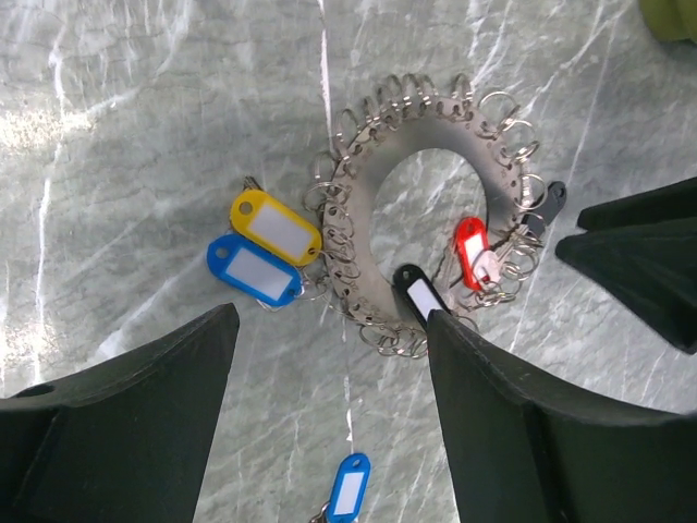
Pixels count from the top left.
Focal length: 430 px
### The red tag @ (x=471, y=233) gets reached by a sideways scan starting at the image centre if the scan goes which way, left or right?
right

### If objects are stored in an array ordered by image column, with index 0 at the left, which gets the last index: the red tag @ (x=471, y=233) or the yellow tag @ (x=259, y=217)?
the red tag

